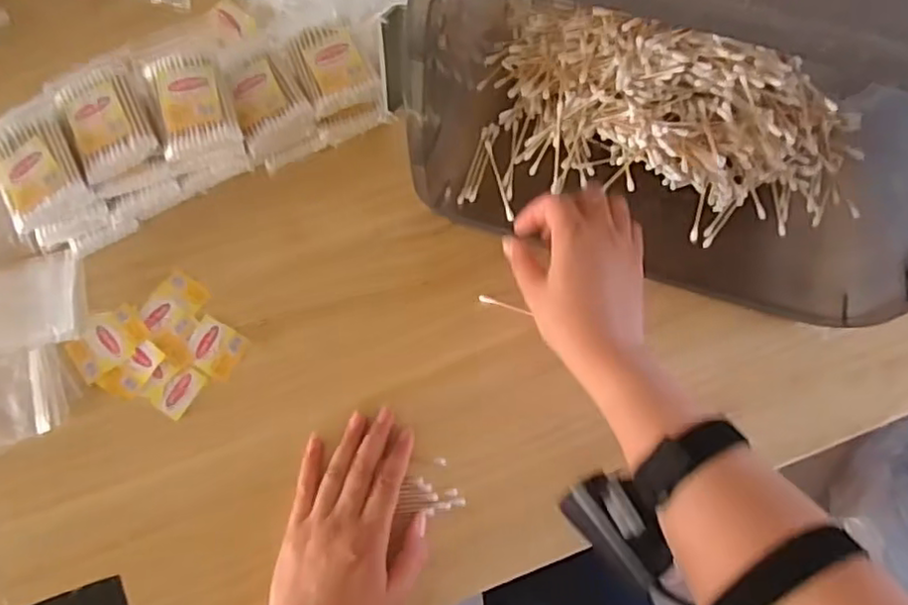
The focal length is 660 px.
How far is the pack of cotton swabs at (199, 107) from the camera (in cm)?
46.6
